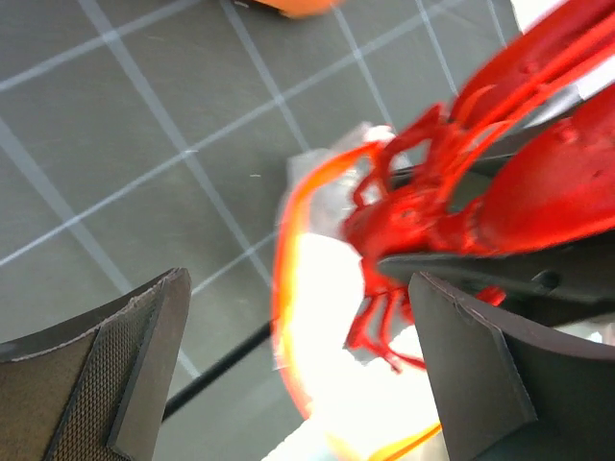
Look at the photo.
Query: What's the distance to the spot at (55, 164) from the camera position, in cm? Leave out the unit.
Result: 29.6
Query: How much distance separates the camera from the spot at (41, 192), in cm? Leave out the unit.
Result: 29.4
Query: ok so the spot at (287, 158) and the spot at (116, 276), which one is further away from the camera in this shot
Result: spot at (287, 158)
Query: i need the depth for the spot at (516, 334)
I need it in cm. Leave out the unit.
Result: 7.9
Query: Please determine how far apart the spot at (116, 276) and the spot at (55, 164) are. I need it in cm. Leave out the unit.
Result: 10.1
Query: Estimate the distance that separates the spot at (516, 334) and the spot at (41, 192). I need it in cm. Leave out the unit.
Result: 33.7
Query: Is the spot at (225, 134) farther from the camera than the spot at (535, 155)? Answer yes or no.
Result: yes
